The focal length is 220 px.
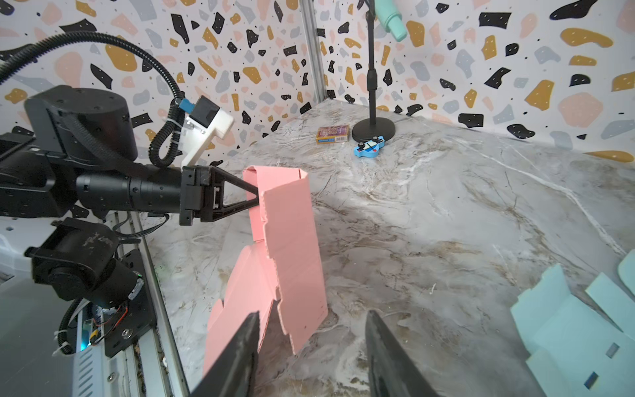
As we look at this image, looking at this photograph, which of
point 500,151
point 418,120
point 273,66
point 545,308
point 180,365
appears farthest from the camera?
point 273,66

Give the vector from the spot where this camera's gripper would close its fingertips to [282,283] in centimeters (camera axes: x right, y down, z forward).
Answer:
(-2.4, 1.9, 9.6)

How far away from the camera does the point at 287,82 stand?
31.47 inches

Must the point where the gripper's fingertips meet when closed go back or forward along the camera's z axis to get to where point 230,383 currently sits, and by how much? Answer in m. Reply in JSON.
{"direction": "back", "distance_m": 0.033}

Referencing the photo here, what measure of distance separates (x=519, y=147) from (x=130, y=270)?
2.562ft

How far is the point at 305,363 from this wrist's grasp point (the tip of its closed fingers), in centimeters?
23.0

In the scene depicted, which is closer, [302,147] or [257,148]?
[302,147]

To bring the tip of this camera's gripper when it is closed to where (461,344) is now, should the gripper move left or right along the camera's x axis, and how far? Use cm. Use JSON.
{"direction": "right", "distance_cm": 17.2}

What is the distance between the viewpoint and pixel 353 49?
2.295ft

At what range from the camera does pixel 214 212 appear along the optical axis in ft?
0.957

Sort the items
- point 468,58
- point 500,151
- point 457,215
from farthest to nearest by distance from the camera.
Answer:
point 468,58 → point 500,151 → point 457,215

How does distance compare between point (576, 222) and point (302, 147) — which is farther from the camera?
point (302, 147)

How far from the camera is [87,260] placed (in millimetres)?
306

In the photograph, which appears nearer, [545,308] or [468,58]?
[545,308]

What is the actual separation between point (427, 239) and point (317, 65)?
71.9 centimetres

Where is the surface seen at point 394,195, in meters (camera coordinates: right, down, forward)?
(0.161, -0.002, 0.437)

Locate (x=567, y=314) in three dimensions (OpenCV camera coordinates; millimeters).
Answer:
(290, 126, 253)

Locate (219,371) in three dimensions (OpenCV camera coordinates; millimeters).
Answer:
(-27, 47, 64)

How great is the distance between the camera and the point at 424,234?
1.191ft

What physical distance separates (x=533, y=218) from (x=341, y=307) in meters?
0.324

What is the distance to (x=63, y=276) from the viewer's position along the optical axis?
0.293 m

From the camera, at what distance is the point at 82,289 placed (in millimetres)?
315

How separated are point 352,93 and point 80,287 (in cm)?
81.5

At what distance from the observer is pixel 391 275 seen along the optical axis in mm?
329

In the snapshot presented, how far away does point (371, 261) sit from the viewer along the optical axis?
0.351 meters

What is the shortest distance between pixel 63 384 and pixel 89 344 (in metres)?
0.048

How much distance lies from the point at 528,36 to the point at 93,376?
88.7 centimetres
